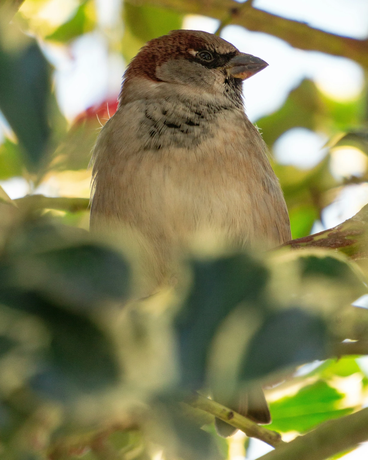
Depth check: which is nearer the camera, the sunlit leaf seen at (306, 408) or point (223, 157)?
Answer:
The sunlit leaf seen at (306, 408)
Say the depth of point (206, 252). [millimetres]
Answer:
151 millimetres
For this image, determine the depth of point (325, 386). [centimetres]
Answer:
26.0 centimetres
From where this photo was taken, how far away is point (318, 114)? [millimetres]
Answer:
362 millimetres
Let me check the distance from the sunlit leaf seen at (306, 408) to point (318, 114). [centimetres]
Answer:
14.7 centimetres
